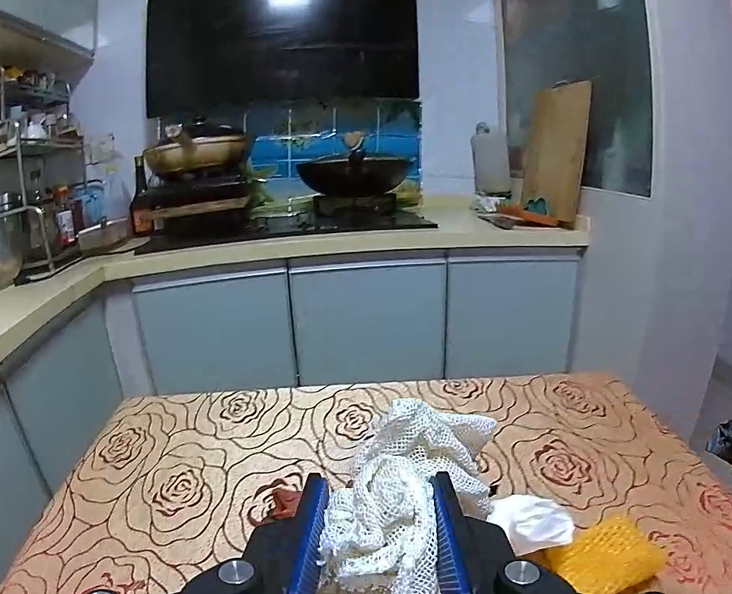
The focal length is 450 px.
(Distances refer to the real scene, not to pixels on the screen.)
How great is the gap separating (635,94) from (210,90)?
115.2 cm

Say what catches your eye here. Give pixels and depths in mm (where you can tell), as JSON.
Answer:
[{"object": "rose-patterned table", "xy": [196, 476], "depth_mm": 379}, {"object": "white mesh wad", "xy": [396, 522]}, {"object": "yellow foam net", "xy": [605, 553]}]

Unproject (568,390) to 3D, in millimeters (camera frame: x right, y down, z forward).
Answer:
(248, 107, 507)

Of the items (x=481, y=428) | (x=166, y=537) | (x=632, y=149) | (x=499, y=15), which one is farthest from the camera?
(x=499, y=15)

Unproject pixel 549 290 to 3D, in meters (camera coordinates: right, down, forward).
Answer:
(0.472, -0.030, 1.108)

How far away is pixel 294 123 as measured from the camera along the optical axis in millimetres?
1421

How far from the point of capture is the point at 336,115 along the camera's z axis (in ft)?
4.71

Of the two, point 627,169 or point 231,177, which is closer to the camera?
point 627,169

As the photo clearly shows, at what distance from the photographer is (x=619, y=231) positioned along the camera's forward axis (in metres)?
0.95

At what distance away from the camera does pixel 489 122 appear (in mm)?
1510

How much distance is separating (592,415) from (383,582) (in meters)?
0.45

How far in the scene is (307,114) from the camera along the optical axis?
4.653 ft

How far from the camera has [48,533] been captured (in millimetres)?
289

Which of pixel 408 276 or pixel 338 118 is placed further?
pixel 338 118

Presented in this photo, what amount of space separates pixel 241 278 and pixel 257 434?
585 millimetres

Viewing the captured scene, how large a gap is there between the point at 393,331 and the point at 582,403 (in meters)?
0.62

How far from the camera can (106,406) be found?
87.5cm

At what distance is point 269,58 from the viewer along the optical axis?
49.04 inches
